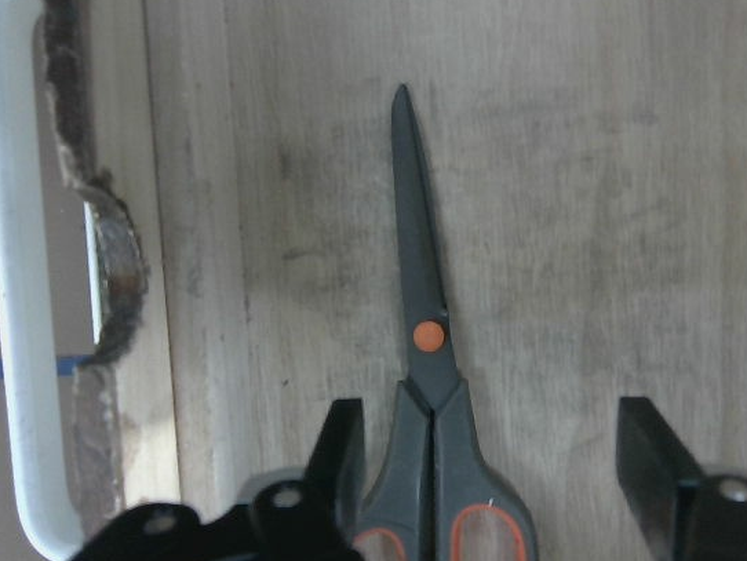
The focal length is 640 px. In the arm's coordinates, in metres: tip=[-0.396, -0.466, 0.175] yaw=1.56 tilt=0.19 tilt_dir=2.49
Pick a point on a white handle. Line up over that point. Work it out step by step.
White handle: pixel (47, 516)
Spot straight below the gripper: (468, 377)
Error right in the image ≈ -0.120 m
Error up in the image ≈ -0.029 m
Image right, in the arm's axes = (cos(yaw), sin(yaw)) = (cos(1.56), sin(1.56)) = (0.011, 1.000)
Image up, in the arm's axes = (-sin(yaw), cos(yaw)) = (-1.000, 0.011)
Move = error right * image right + error up * image up = -0.120 * (0.011, 1.000) + (-0.029) * (-1.000, 0.011) = (0.028, -0.120) m
Goal = tip + move = (-0.396, -0.466) + (0.028, -0.120) = (-0.368, -0.586) m
Distance to move = sqrt(0.028^2 + (-0.120)^2) = 0.123 m
Lined up before the move (within 0.02 m)? 0.123 >= 0.02, so no
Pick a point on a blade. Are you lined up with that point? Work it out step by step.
Blade: pixel (430, 370)
Spot straight below the gripper: (468, 377)
Error right in the image ≈ -0.013 m
Error up in the image ≈ 0.003 m
Image right, in the arm's axes = (cos(yaw), sin(yaw)) = (cos(1.56), sin(1.56)) = (0.011, 1.000)
Image up, in the arm's axes = (-sin(yaw), cos(yaw)) = (-1.000, 0.011)
Move = error right * image right + error up * image up = -0.013 * (0.011, 1.000) + 0.003 * (-1.000, 0.011) = (-0.003, -0.013) m
Goal = tip + move = (-0.396, -0.466) + (-0.003, -0.013) = (-0.399, -0.479) m
Distance to move = sqrt((-0.003)^2 + (-0.013)^2) = 0.013 m
Lined up (within 0.02 m)? 0.013 < 0.02, so yes
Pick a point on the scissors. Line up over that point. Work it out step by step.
Scissors: pixel (437, 480)
Spot straight below the gripper: (468, 377)
Error right in the image ≈ -0.012 m
Error up in the image ≈ -0.032 m
Image right, in the arm's axes = (cos(yaw), sin(yaw)) = (cos(1.56), sin(1.56)) = (0.011, 1.000)
Image up, in the arm's axes = (-sin(yaw), cos(yaw)) = (-1.000, 0.011)
Move = error right * image right + error up * image up = -0.012 * (0.011, 1.000) + (-0.032) * (-1.000, 0.011) = (0.032, -0.012) m
Goal = tip + move = (-0.396, -0.466) + (0.032, -0.012) = (-0.364, -0.478) m
Distance to move = sqrt(0.032^2 + (-0.012)^2) = 0.034 m
Lined up before the move (within 0.02 m)? 0.034 >= 0.02, so no
